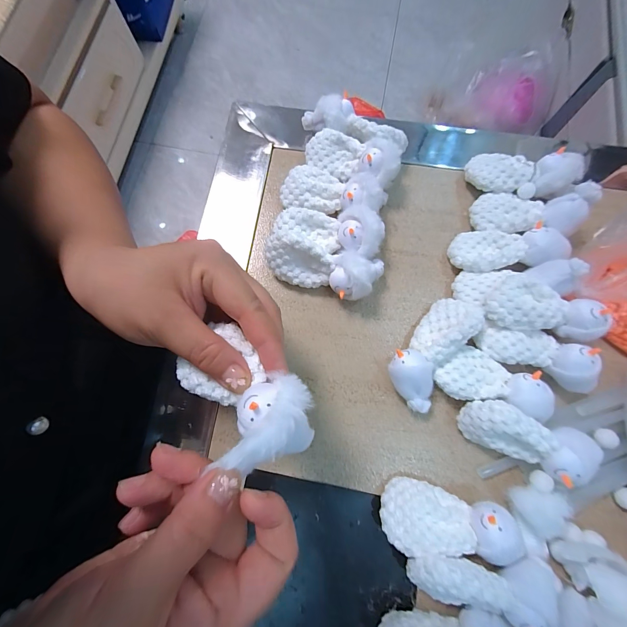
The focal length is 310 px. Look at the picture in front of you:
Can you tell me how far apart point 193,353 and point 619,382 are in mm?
308

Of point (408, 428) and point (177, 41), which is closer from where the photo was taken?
point (408, 428)

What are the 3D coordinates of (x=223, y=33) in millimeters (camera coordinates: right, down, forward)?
(-381, -1178, 1289)

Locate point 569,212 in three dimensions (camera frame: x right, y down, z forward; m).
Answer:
(0.204, -0.080, 0.244)

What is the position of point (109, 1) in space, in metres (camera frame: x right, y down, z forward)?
(-0.585, -0.894, 0.877)

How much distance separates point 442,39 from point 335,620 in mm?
1738

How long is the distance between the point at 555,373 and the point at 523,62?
98.0 cm

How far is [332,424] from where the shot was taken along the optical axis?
0.23m

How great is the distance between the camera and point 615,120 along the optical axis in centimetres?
72.4

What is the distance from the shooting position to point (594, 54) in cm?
85.7

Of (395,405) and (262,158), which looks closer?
(395,405)

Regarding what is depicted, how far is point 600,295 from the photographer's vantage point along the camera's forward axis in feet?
0.71

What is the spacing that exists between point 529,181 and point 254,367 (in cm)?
27.1

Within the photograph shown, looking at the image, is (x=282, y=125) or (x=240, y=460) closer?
(x=240, y=460)

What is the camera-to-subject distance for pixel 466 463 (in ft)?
0.73

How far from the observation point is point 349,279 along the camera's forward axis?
0.23 metres

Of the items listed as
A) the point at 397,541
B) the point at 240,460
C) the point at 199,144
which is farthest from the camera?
the point at 199,144

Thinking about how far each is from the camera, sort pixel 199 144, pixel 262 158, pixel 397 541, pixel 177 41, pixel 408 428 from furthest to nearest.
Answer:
pixel 177 41 > pixel 199 144 > pixel 262 158 > pixel 408 428 > pixel 397 541

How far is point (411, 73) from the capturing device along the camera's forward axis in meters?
1.30

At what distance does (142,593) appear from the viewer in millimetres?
108

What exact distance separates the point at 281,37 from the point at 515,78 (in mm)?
968

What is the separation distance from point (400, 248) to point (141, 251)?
199mm

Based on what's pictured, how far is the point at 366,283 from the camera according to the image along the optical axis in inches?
8.81
